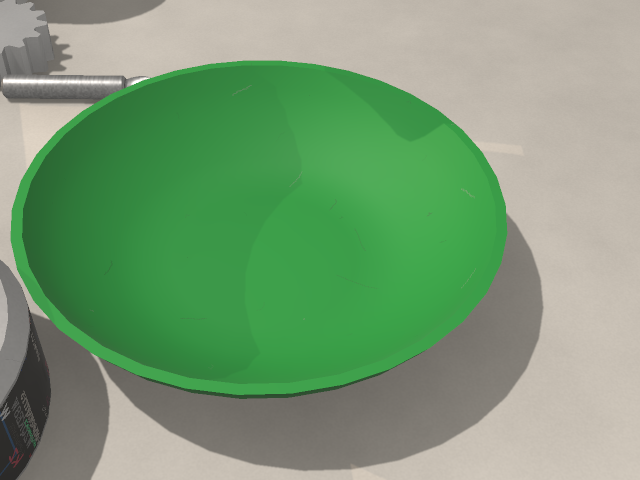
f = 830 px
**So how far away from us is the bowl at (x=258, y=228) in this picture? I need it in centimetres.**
26.3

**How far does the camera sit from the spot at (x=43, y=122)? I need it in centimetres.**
30.6

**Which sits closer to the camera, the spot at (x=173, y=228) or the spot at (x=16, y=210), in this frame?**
spot at (x=16, y=210)

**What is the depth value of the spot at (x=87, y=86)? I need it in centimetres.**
31.0

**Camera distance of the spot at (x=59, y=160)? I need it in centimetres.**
24.9

